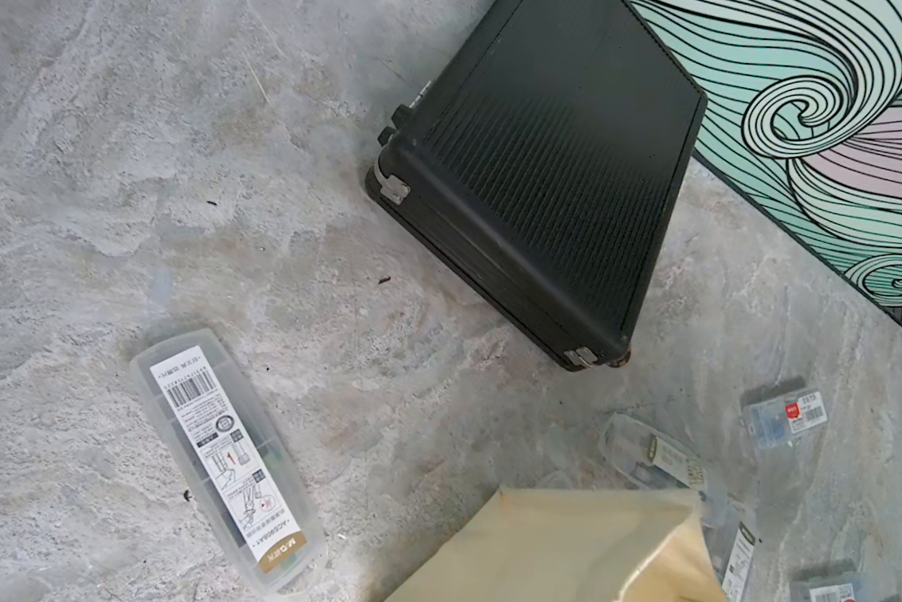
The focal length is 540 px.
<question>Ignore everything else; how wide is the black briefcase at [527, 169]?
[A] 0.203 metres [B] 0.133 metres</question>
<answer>A</answer>
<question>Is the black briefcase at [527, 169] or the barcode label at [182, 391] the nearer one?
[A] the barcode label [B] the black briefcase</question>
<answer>A</answer>
